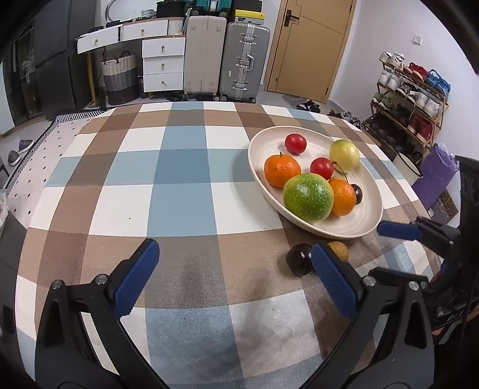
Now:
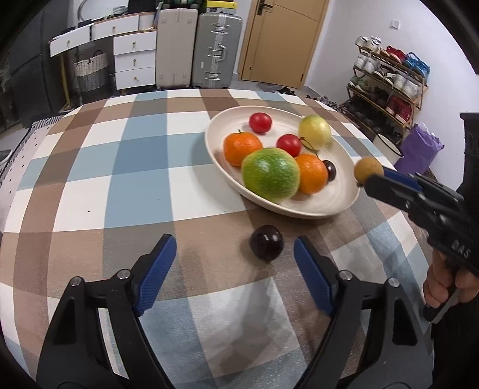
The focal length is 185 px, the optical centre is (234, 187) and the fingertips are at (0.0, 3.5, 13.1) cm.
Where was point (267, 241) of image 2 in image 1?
[303, 258]
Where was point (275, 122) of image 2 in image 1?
[308, 143]
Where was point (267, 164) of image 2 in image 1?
[308, 189]
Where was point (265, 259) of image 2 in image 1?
[298, 274]
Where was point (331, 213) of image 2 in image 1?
[358, 235]
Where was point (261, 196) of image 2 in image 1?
[300, 217]
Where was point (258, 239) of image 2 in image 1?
[294, 256]
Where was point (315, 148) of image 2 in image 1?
[344, 171]
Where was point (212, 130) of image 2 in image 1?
[253, 148]
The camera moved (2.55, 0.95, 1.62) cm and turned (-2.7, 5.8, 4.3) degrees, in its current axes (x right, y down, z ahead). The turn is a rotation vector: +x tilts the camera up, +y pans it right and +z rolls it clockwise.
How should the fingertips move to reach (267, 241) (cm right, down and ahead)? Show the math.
In image 1: (303, 258)
Lens distortion: too large to triangulate
Depth ≈ 14.7 cm
Right of the camera ≈ 2.8 cm
Down from the camera ≈ 4.4 cm
From the fingertips = (right, down, depth) - fingertips = (2.8, 4.4, 14.7) - (0.0, 3.5, 13.1) = (2.8, 0.9, 1.6) cm
If I closed now, would that point be between the fingertips? maybe
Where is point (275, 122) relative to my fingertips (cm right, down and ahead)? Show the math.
In image 1: (308, 143)
Lens distortion: small
Without the rotation = (308, 143) rotated by (2.7, -5.8, -4.3) degrees = (284, 131)
Shift in x = 284 - 275 = 9 px, too small to triangulate
Depth ≈ 31.5 cm
Right of the camera ≈ 7.4 cm
Down from the camera ≈ -11.9 cm
From the fingertips = (right, down, depth) - fingertips = (7.4, -11.9, 31.5) - (0.0, 3.5, 13.1) = (7.4, -15.4, 18.4) cm
If I closed now, would that point be between the fingertips? no
